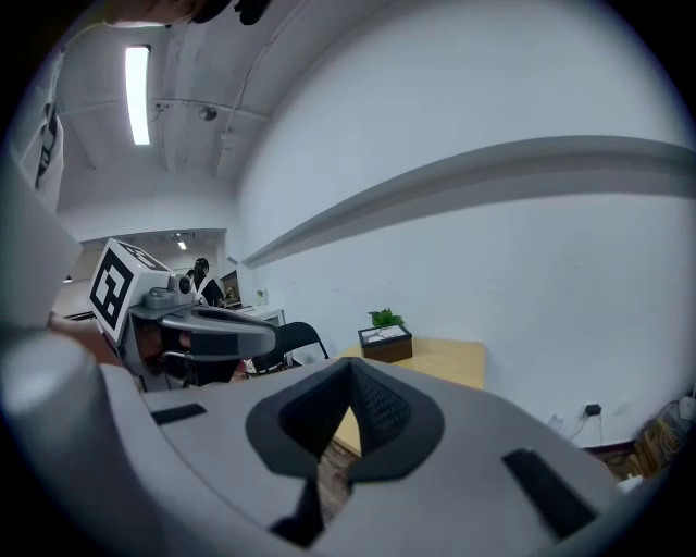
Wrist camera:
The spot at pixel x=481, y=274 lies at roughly 23.1 inches from the camera.
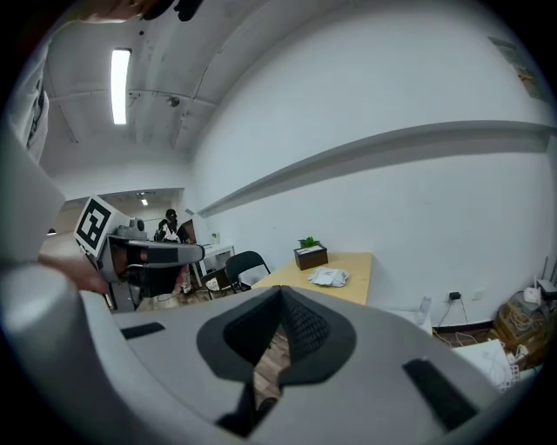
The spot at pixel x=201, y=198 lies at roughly 98.4 inches from the camera.
